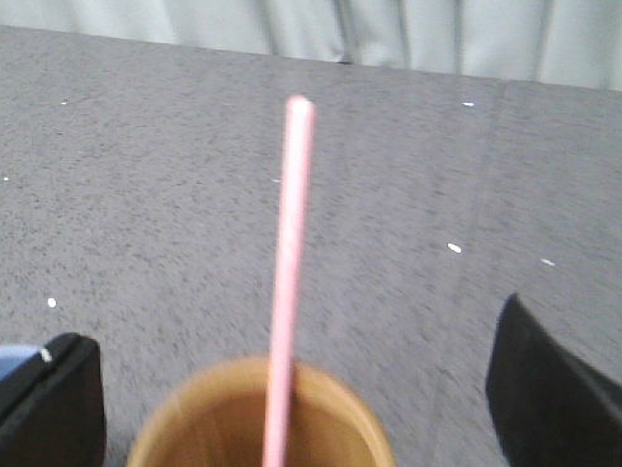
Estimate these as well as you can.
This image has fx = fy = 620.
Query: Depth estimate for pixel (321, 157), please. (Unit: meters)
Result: 0.521 metres from the camera.
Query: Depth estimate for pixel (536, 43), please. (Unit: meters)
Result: 0.567 metres from the camera.
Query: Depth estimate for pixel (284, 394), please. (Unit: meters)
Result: 0.215 metres from the camera.
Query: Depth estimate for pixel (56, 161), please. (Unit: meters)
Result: 0.535 metres from the camera.
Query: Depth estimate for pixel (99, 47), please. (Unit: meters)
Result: 0.693 metres from the camera.
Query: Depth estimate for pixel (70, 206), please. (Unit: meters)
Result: 0.491 metres from the camera.
